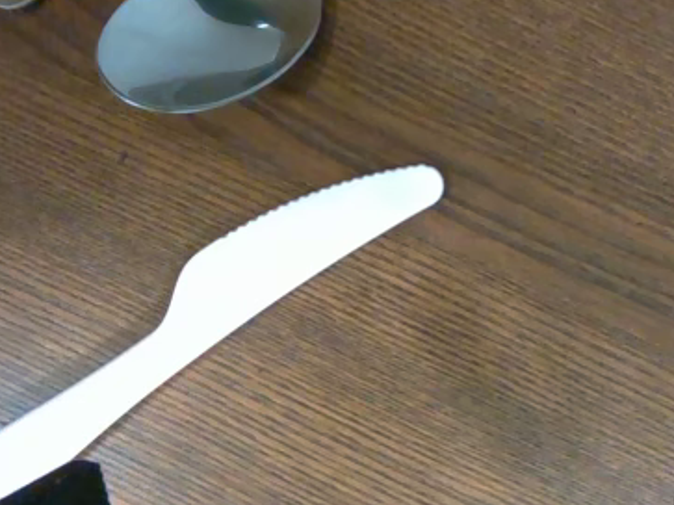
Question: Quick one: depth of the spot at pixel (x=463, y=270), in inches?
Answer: 6.3 inches

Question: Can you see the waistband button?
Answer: no

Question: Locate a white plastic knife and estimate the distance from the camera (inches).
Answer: (x=190, y=305), 6.5 inches

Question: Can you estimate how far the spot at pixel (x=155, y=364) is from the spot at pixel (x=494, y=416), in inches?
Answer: 3.6 inches

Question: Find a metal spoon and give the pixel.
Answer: (x=212, y=36)

